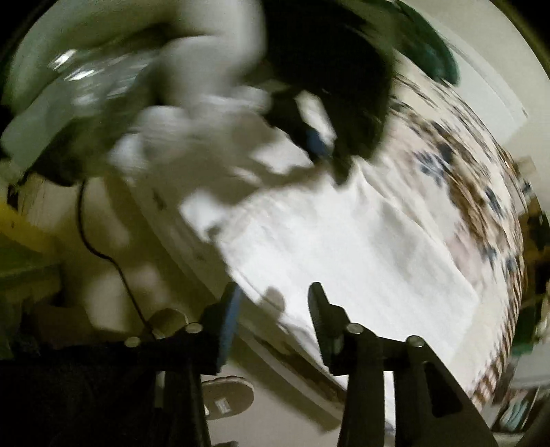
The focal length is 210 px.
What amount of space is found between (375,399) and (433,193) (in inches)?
15.76

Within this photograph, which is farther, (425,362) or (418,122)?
(418,122)

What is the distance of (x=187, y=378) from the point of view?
5.1cm

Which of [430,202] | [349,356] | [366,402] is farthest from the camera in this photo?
[430,202]

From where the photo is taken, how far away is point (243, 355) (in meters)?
0.424

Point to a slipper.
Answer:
(226, 395)

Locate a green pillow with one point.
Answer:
(437, 54)

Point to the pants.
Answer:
[343, 261]

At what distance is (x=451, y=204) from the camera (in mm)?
314

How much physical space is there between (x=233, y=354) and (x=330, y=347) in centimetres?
43.6

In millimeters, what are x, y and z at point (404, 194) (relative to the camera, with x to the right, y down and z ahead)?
(206, -62, 283)

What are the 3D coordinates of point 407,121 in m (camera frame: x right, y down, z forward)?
(0.319, -0.265, 0.376)

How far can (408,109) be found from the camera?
407 mm

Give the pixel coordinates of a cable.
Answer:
[127,286]

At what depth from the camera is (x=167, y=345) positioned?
0.064 m

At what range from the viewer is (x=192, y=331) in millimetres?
74

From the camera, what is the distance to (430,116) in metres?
0.445

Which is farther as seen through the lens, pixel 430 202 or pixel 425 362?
pixel 430 202

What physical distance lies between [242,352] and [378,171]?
45.9 cm

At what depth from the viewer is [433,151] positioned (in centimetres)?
36.3

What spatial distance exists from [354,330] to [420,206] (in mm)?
310
